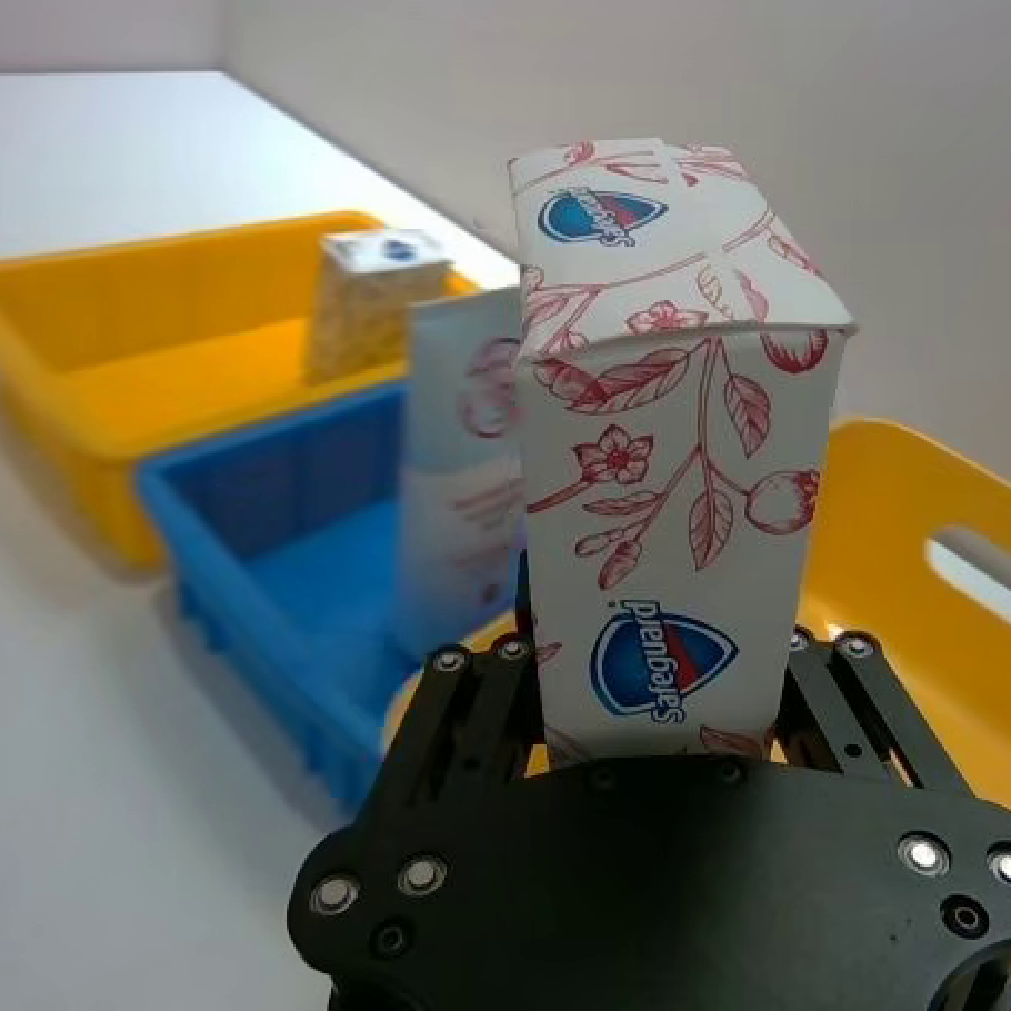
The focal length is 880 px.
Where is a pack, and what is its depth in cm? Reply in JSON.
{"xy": [672, 503], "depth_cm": 10.4}
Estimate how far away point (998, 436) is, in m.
0.48
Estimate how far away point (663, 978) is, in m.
0.09
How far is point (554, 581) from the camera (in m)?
0.11
